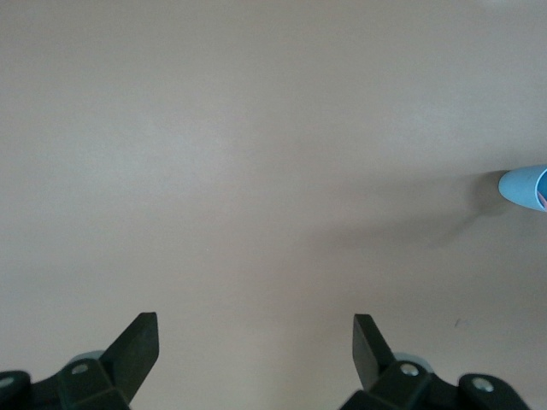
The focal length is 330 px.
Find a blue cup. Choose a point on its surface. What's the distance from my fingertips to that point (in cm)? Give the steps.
Where the fingertips would meet: at (255, 333), depth ≈ 16.4 cm
Blue cup: at (523, 185), depth ≈ 52.7 cm
Forward = object depth − fingertip depth = 52.7 − 16.4 = 36.3 cm
Right of the fingertips ≈ 40.7 cm
Down from the fingertips ≈ -9.9 cm
Straight-line distance = √(forward² + right² + down²) = √(36.3² + 40.7² + (-9.9)²) = 55.4 cm
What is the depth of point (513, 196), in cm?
56.1
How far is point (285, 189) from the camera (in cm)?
60.3
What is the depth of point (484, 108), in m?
0.583
